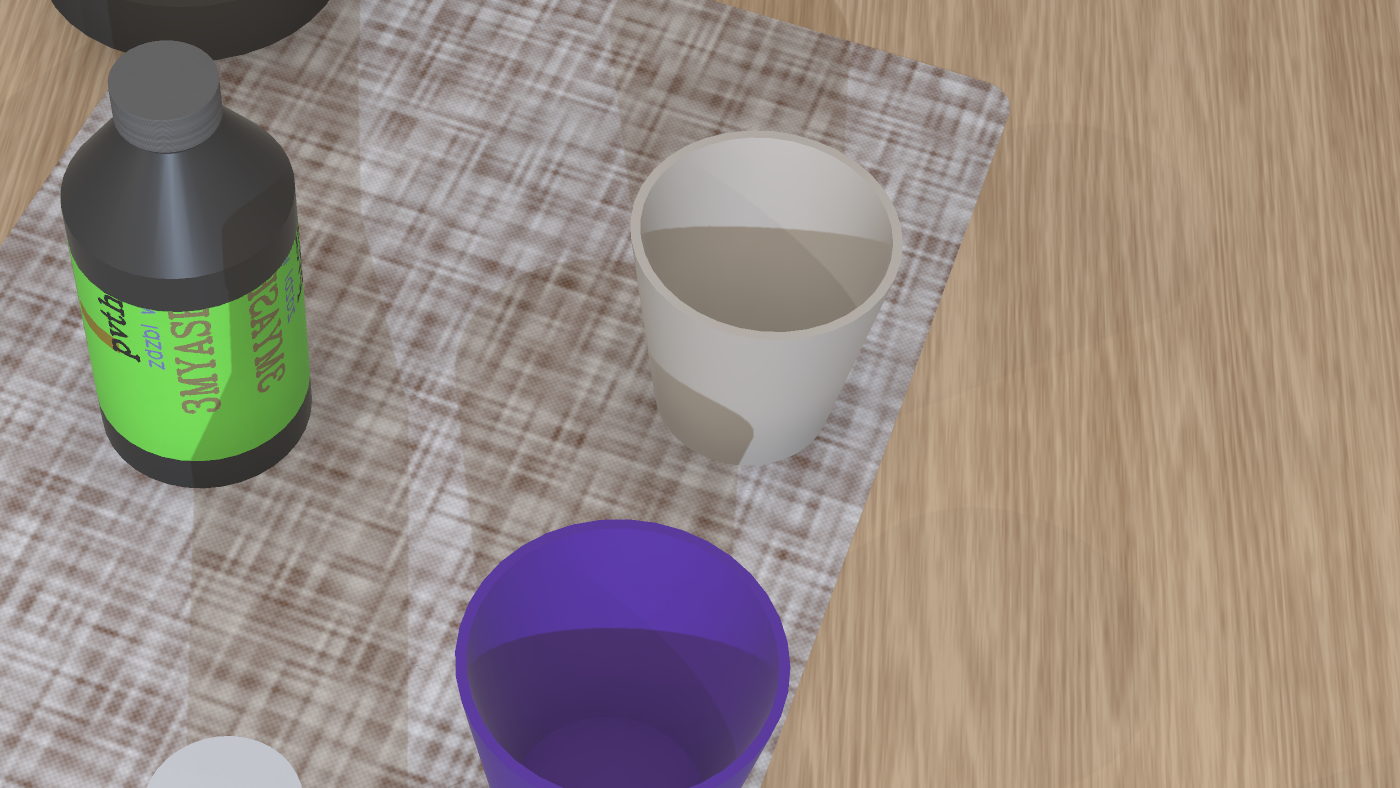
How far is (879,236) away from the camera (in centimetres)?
77.5

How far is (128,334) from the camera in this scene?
72.9 cm

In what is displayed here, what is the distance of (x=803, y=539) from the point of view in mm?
794

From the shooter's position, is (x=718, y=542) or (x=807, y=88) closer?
(x=718, y=542)

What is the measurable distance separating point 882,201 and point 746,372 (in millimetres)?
69

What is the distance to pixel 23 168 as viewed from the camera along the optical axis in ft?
2.824

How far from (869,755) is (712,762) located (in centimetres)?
5.3

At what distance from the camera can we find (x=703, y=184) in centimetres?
79.0

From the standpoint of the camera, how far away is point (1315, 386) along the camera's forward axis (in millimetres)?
847

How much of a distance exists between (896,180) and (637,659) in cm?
23.8

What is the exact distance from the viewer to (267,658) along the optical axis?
754 mm

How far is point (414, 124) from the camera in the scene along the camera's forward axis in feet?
2.907

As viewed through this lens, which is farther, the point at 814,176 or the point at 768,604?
the point at 814,176

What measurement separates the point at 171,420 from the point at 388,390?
8.2 centimetres

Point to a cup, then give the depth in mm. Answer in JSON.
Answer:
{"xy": [763, 270], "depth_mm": 822}

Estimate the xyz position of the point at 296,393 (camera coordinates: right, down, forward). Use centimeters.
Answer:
(-12.6, 0.0, 78.3)

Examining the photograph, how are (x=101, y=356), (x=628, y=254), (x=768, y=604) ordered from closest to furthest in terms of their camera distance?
(x=768, y=604), (x=101, y=356), (x=628, y=254)

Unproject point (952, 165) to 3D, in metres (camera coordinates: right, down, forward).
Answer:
(0.090, -0.081, 0.894)
